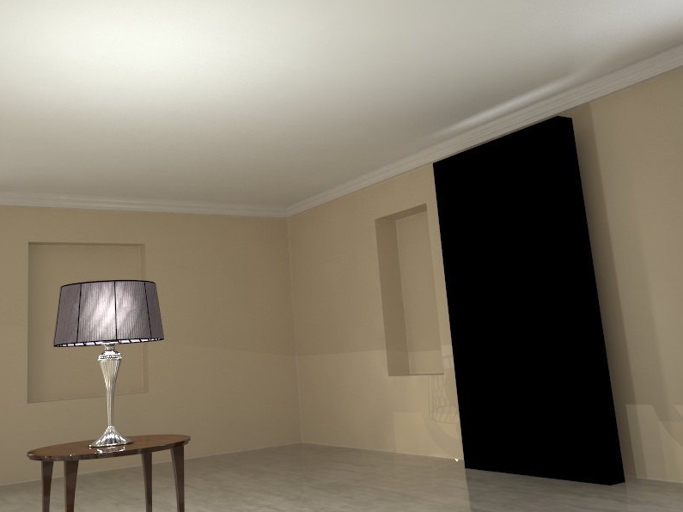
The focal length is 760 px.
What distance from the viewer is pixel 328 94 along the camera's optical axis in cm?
456

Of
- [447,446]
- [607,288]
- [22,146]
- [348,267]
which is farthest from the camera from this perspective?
[348,267]

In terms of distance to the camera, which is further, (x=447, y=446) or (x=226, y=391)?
(x=226, y=391)

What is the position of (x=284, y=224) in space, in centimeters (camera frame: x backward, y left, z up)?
(-787, 59, 33)

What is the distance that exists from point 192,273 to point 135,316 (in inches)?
158

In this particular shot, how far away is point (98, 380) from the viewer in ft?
22.1

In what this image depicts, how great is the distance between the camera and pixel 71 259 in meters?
6.75

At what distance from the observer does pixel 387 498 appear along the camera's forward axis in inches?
174

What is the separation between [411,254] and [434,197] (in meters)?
0.76

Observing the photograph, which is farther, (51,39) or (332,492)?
(332,492)

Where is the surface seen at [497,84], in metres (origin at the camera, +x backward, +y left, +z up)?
(-4.63, -0.96, 1.05)

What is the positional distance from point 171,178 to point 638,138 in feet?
12.1

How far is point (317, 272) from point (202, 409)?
1656 millimetres

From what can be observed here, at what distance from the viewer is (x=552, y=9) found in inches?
142

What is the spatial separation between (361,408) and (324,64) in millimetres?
3606

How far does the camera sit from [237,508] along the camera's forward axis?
14.5 feet

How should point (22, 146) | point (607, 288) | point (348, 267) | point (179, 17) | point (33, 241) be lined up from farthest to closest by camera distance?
point (348, 267) > point (33, 241) > point (22, 146) > point (607, 288) > point (179, 17)

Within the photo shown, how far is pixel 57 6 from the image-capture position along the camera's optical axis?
10.4ft

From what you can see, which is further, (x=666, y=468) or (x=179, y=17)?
(x=666, y=468)

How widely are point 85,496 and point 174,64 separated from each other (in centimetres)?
308

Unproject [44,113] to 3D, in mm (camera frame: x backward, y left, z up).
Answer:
(-4515, 1804, 860)

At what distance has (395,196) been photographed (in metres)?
6.39

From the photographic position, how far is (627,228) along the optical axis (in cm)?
455
